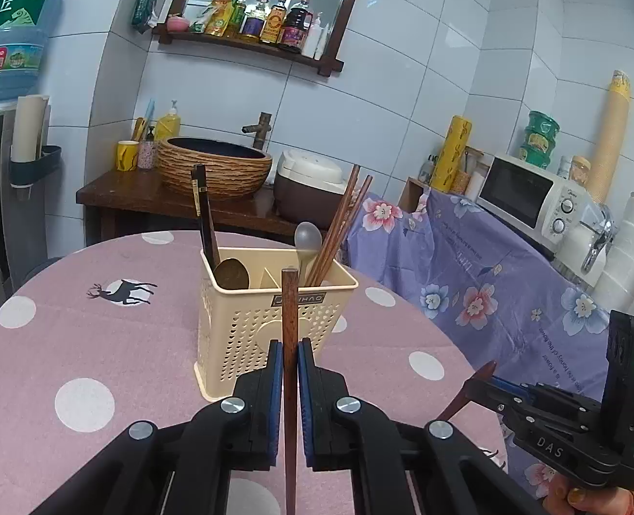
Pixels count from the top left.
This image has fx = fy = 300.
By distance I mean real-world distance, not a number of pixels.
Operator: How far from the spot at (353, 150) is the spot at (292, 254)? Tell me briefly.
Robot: It's about 1.11m.
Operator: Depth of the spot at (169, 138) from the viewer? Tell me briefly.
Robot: The spot at (169, 138) sits about 0.88m away.
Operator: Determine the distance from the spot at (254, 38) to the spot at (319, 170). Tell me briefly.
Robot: 0.65m
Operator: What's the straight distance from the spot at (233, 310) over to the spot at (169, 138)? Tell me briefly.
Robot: About 0.91m, straight-line.
